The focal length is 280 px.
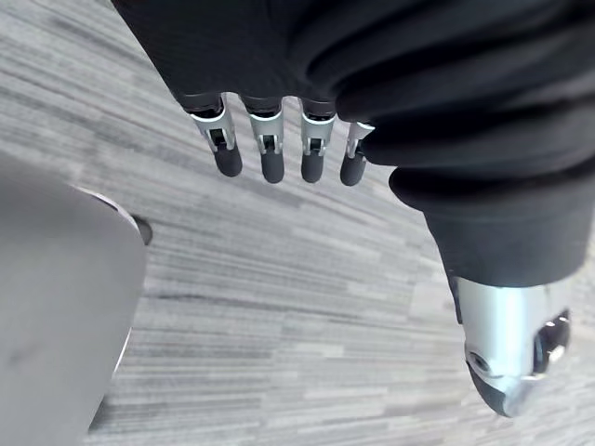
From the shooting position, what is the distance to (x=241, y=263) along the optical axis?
63.2 centimetres

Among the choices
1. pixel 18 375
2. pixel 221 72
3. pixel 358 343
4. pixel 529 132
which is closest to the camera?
pixel 529 132

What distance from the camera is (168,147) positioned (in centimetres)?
55.8

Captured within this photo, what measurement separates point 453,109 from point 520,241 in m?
0.043

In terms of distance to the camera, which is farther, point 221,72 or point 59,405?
point 59,405

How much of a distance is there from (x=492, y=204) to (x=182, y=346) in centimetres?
65.6

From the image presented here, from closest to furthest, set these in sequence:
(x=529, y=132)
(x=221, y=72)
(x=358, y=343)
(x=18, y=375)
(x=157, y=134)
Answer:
(x=529, y=132), (x=221, y=72), (x=18, y=375), (x=157, y=134), (x=358, y=343)

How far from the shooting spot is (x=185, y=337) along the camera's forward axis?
596mm

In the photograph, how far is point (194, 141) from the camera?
57.7 cm

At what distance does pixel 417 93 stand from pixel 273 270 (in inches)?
24.62

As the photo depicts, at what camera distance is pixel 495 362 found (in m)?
0.108

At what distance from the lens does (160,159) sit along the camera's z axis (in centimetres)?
55.3

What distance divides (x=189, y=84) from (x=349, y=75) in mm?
54

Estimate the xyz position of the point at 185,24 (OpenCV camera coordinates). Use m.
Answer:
(-0.029, -0.050, 0.068)

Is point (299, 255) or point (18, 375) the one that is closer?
point (18, 375)

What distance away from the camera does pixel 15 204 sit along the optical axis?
131 mm

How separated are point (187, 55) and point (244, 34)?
0.81 inches

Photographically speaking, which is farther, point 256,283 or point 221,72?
point 256,283

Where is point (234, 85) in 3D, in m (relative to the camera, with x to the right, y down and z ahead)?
(-0.023, -0.047, 0.090)

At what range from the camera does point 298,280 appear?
69.5 cm

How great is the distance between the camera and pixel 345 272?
74.8 centimetres

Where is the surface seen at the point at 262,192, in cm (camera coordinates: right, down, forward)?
(-9.8, -8.9, 64.3)
